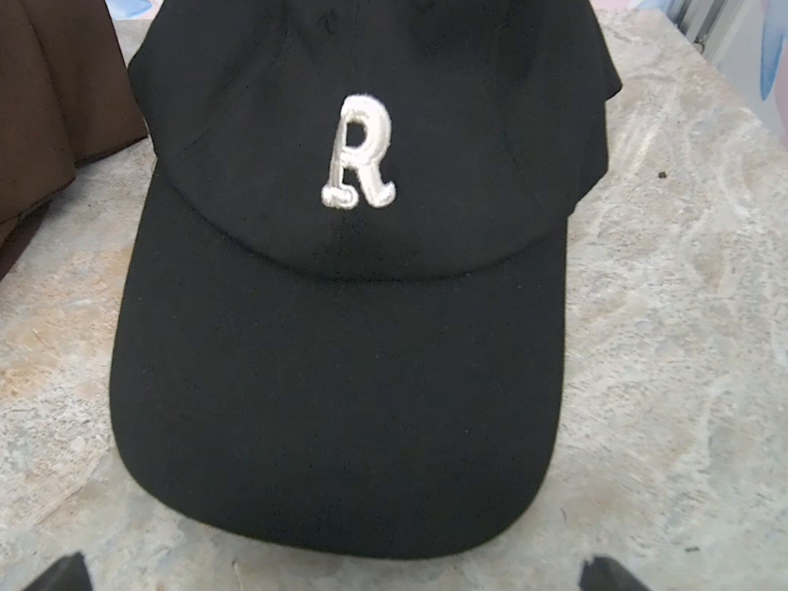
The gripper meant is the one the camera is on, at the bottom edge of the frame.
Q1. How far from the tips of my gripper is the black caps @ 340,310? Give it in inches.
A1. 3.6 inches

